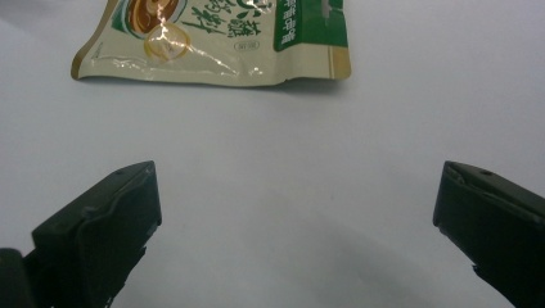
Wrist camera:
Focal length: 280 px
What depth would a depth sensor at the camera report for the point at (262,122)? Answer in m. Somewhere near 0.164 m.
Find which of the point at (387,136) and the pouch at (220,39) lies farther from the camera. It's the pouch at (220,39).
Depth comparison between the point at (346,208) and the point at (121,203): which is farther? The point at (346,208) is the more distant one.
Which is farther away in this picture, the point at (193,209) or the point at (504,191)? The point at (193,209), I'd say.
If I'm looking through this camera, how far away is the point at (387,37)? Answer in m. Somewhere near 0.203 m.
